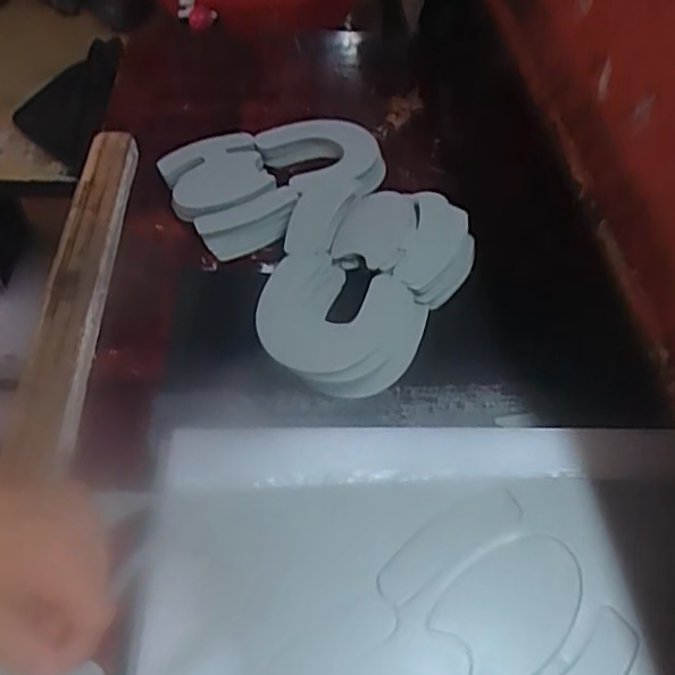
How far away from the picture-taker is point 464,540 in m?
0.352

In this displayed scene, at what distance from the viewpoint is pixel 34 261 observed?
1344mm

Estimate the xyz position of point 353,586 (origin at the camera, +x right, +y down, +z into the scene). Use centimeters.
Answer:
(0.8, 12.3, 34.1)

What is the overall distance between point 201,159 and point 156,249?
0.289 feet

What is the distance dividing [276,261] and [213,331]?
0.075 m

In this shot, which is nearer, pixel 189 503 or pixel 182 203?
pixel 189 503

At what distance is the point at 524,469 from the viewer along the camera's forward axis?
0.379 meters

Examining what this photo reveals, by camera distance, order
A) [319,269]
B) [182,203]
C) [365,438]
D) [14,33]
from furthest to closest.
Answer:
[14,33], [182,203], [319,269], [365,438]

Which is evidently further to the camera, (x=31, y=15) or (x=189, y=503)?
(x=31, y=15)

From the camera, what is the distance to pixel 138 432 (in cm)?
45.4

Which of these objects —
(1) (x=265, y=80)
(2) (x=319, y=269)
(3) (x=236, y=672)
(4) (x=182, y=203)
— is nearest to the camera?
(3) (x=236, y=672)

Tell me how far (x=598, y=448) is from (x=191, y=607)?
236 millimetres

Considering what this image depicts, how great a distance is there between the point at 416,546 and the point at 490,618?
0.048 metres

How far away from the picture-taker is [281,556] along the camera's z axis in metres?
0.349

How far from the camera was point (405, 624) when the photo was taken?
331mm

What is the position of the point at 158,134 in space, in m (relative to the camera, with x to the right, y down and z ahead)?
(-0.155, -0.176, 0.598)

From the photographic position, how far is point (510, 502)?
1.189 ft

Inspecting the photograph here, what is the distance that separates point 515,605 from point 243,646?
0.131 metres

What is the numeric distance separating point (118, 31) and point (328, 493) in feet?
3.305

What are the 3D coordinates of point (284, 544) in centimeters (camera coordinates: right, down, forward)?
(-2.7, 10.6, 35.2)

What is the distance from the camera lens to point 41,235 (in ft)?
4.386

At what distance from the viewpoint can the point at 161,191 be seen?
0.571m

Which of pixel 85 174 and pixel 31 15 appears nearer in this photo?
pixel 85 174
